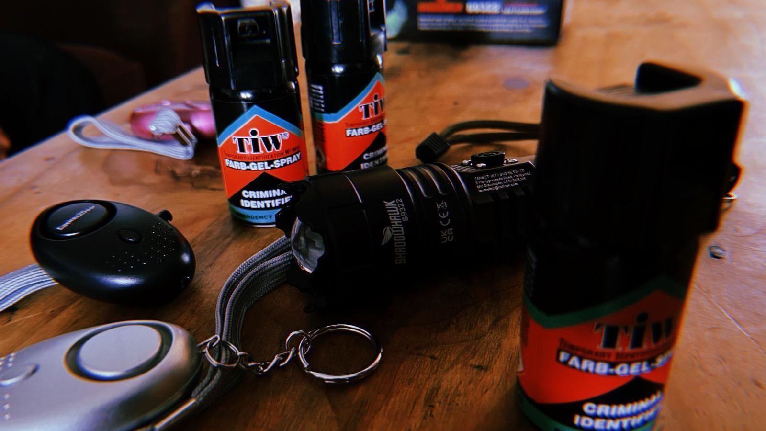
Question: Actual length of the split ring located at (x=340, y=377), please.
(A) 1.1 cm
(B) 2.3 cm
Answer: (B) 2.3 cm

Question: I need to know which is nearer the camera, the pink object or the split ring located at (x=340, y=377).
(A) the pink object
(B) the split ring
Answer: (B) the split ring

